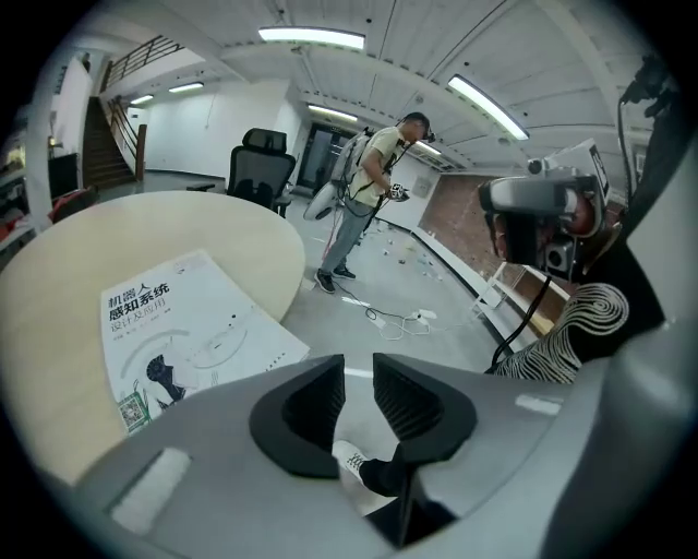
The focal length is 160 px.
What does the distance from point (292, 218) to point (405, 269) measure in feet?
7.134

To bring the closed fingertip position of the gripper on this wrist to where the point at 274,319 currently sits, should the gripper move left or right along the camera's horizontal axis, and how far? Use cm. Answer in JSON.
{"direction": "left", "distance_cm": 11.0}

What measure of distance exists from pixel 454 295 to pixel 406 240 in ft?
7.862

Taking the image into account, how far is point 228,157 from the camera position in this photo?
267.8 centimetres

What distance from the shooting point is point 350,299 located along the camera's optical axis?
1513 mm

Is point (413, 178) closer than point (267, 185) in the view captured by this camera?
No

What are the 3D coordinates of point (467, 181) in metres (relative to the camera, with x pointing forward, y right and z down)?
(3.604, 3.145, -2.618)

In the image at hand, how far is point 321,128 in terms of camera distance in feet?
12.791

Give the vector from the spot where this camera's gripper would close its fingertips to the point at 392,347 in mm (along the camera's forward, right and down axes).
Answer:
(1081, 296, 490)

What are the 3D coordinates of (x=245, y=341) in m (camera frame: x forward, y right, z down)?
(0.154, -0.115, 0.069)

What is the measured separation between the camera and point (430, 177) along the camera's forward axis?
4.696m

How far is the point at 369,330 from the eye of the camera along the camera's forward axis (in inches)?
49.95

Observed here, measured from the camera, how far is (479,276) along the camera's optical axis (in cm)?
281.0

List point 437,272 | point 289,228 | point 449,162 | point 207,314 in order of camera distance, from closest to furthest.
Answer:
point 207,314, point 289,228, point 437,272, point 449,162

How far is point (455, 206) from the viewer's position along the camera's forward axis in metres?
3.969

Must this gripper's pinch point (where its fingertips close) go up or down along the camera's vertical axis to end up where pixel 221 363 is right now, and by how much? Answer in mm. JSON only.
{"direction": "down", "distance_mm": 30}

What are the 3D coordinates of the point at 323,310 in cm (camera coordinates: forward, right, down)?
(128.0, -23.1, 26.6)

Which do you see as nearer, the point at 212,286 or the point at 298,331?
the point at 212,286

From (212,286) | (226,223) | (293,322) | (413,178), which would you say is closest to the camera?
(212,286)

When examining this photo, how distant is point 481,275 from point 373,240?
232.6 centimetres

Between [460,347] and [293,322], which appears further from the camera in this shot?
[460,347]

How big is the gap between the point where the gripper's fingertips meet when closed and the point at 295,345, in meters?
0.100

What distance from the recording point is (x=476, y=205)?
10.662ft

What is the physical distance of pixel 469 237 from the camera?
130.59 inches

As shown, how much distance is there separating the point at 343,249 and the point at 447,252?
11.763ft

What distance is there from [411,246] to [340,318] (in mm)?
3527

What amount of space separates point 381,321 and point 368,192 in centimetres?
104.9
